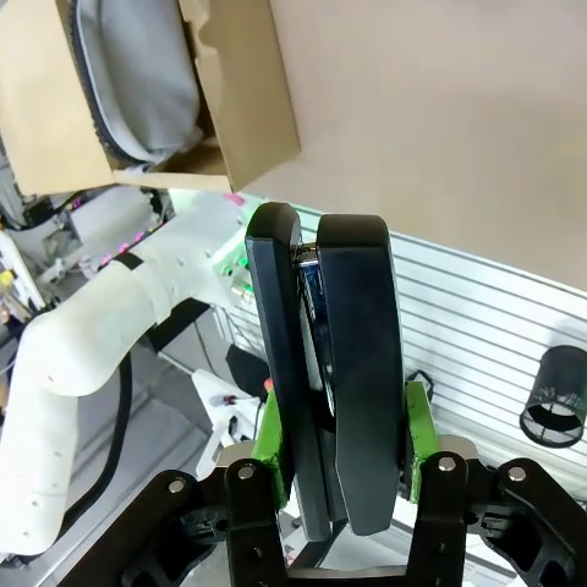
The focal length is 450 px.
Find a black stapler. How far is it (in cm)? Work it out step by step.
Position in the image: (339, 378)
Opposite edges: (272, 376), (401, 357)
Apparent size = sqrt((401 - 272)^2 + (376 - 357)^2) = 130 px
Physical size ≈ 3.5 cm
Distance = focal length * physical size / apparent size = 450 * 3.5 / 130 = 12.1 cm
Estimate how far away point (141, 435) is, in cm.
327.3
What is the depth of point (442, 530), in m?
0.084
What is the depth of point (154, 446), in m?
3.230
